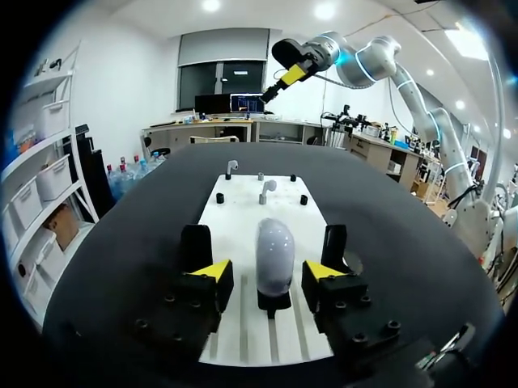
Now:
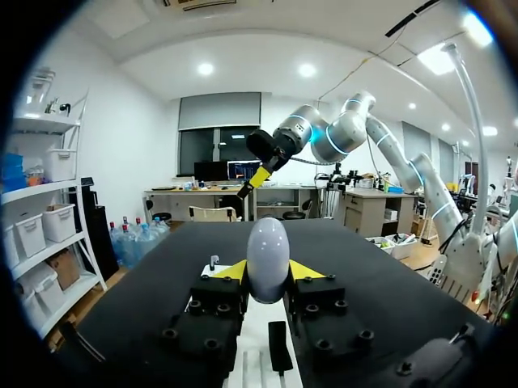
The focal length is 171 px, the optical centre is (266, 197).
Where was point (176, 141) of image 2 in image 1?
[176, 77]
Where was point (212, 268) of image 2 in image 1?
[228, 177]
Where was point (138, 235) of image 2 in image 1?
[137, 173]
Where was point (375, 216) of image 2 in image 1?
[379, 164]
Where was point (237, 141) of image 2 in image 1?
[239, 77]
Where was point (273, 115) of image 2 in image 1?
hidden
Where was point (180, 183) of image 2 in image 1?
[180, 117]
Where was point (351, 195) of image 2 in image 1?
[358, 138]
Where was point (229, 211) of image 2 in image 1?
[232, 140]
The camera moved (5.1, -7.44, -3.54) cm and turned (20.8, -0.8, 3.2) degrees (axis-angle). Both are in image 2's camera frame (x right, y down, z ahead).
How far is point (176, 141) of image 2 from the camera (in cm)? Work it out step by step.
Match in image 1: (176, 77)
Lens distortion: too large to triangulate
Estimated depth ≈ 270.9 cm
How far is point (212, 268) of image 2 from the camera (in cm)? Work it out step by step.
Match in image 1: (228, 177)
Lens distortion: too large to triangulate
Estimated depth ≈ 33.1 cm
